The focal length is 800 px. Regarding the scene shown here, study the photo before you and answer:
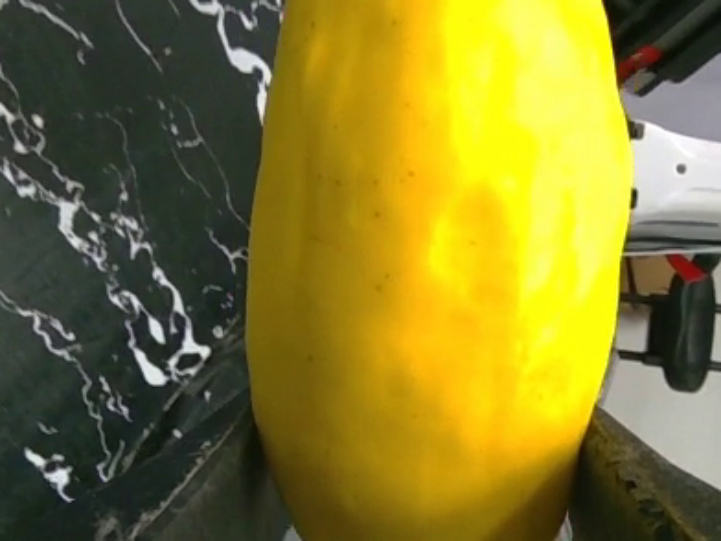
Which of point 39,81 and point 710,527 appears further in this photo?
point 39,81

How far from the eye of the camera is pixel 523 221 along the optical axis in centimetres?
9.9

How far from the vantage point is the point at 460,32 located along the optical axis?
9.6 centimetres

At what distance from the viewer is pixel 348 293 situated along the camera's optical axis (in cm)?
10.2

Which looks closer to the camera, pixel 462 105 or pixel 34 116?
pixel 462 105

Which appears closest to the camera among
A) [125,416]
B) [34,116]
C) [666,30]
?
[666,30]

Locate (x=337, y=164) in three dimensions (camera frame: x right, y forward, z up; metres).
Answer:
(-0.003, 0.100, 0.013)

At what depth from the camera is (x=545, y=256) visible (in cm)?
10.1

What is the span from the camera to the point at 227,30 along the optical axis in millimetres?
418

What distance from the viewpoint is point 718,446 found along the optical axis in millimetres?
2582

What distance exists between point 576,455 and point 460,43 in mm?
62

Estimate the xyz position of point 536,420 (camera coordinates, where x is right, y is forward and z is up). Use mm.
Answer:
(24, 108, -21)

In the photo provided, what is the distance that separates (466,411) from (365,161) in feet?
0.116

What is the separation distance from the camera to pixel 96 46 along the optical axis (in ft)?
1.157

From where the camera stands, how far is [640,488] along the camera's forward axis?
0.292 ft

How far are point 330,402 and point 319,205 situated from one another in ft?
0.087

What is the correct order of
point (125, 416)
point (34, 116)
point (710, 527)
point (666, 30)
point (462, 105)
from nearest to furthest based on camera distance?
point (710, 527) → point (462, 105) → point (666, 30) → point (34, 116) → point (125, 416)

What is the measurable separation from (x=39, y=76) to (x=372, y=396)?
0.277 metres

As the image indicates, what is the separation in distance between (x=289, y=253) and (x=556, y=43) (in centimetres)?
4.3

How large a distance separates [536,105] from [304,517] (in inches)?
2.70

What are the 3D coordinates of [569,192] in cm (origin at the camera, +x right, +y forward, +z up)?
(2.7, 10.1, 1.0)

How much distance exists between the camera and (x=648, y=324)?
6.882ft

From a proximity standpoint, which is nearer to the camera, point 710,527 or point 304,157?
point 710,527
